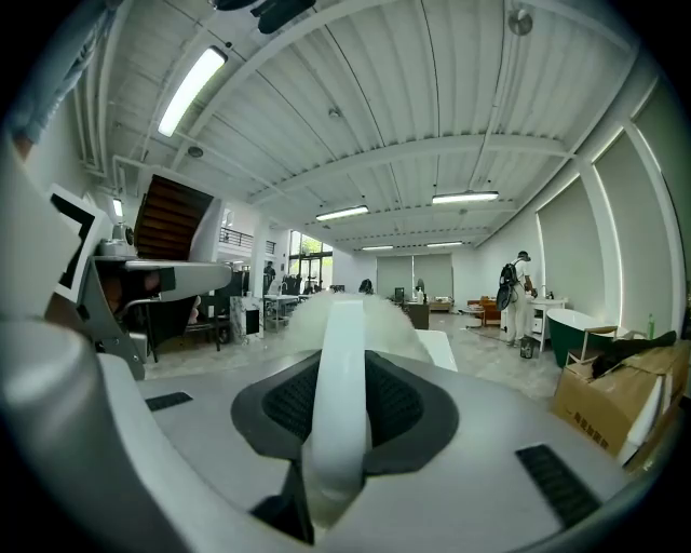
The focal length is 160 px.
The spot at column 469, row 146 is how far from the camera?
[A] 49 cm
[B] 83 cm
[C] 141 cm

[C] 141 cm

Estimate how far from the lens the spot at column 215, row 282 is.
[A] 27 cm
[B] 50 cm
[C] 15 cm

[C] 15 cm

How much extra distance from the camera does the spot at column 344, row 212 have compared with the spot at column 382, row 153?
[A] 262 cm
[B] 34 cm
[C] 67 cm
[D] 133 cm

[D] 133 cm

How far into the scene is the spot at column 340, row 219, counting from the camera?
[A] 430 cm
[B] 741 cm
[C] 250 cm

[A] 430 cm

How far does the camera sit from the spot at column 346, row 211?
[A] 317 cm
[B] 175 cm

[A] 317 cm

